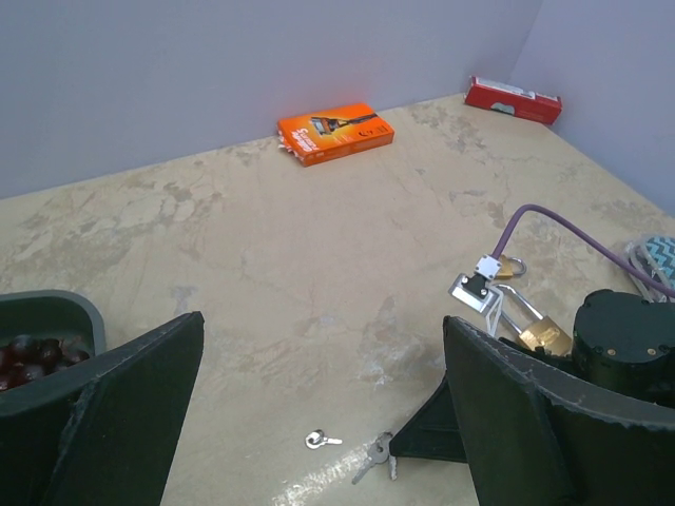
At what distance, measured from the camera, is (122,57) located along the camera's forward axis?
19.90 inches

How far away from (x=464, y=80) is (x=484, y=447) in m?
0.88

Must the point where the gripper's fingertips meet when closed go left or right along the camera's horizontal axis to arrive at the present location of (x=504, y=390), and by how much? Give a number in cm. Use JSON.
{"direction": "right", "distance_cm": 4.5}

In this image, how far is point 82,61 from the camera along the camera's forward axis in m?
0.49

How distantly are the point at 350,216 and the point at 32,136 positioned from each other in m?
0.42

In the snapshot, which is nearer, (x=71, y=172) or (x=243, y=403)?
(x=243, y=403)

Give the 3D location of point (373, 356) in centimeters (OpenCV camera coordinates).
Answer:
(3.3, 11.2, 45.8)

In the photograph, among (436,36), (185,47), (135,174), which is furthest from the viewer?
(436,36)

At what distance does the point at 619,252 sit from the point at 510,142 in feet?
0.92

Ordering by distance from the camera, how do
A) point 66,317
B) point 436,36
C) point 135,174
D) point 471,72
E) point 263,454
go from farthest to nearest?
1. point 471,72
2. point 436,36
3. point 135,174
4. point 66,317
5. point 263,454

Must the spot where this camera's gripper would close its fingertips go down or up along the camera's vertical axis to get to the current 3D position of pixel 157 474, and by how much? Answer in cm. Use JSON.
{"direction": "down", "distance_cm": 3.6}

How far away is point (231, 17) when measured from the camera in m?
0.54

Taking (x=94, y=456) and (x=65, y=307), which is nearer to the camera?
(x=94, y=456)

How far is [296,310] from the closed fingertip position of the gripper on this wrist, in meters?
0.34

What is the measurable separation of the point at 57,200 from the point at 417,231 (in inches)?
19.54

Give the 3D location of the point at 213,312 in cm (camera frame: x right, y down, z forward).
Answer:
(-15.0, 6.4, 47.0)

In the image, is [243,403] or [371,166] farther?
[371,166]

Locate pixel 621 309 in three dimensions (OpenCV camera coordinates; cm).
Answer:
(18.8, 3.6, 27.6)

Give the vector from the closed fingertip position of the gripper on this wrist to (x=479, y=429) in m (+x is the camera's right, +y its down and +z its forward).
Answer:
(0.045, 0.022, -0.038)

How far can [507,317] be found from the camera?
1.648 ft

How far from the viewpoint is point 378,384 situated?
438mm

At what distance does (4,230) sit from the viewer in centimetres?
51.0

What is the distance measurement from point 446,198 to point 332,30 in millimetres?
313

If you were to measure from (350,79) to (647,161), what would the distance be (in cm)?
55.4

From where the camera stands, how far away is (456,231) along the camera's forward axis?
0.60m

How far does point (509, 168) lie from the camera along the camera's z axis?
720 millimetres

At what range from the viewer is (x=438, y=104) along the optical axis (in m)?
0.83
